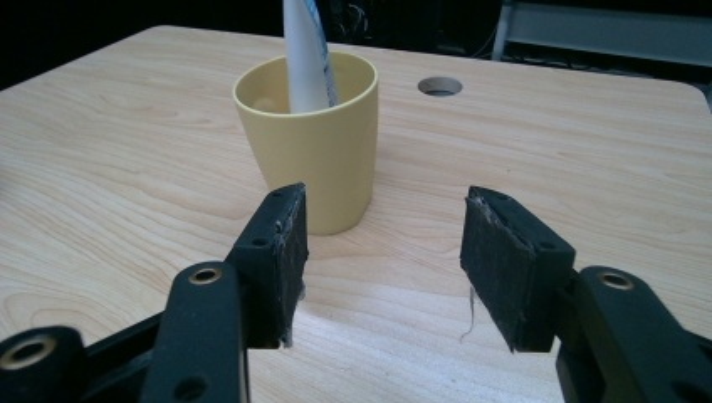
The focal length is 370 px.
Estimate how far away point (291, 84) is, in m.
0.205
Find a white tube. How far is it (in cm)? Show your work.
Position in the image: (313, 91)
Edges: (288, 57), (326, 52)
Apparent span = sqrt((326 - 288)^2 + (57 - 52)^2) = 38 px
Physical span ≈ 2.0 cm
Depth = focal length * physical span / apparent span = 370 * 2.0 / 38 = 19.5 cm
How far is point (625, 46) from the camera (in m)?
1.301
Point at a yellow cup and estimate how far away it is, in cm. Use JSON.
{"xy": [314, 146], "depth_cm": 19.9}
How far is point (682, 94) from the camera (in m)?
0.362
